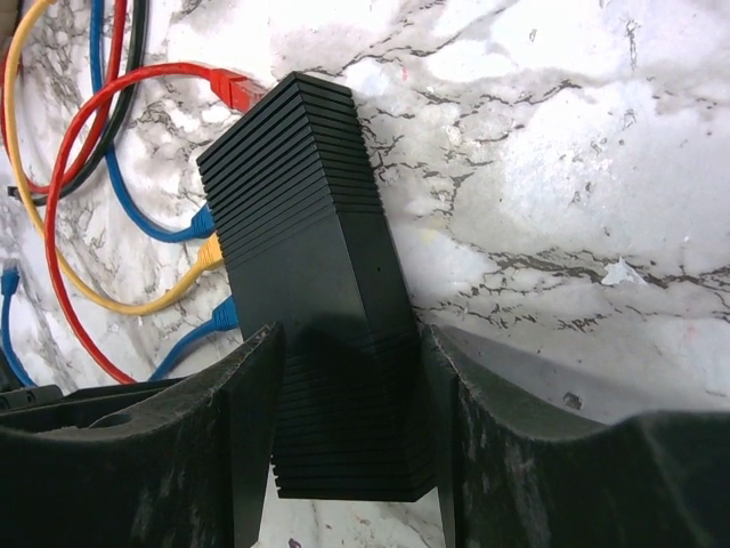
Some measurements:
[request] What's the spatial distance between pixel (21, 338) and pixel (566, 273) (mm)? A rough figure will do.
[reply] Somewhere around 563 mm.
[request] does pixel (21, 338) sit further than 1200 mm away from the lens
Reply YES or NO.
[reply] NO
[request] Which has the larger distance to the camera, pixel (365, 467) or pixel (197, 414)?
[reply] Pixel (365, 467), I'd say.
